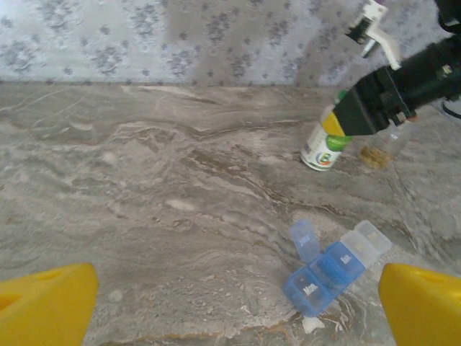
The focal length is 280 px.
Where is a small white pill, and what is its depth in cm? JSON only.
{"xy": [312, 324], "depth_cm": 26.3}
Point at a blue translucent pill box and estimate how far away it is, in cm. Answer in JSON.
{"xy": [335, 270], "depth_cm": 28.6}
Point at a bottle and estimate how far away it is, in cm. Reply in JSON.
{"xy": [322, 149], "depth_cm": 39.7}
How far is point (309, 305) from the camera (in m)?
0.253
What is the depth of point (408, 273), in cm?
7.9
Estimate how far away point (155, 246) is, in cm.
28.2
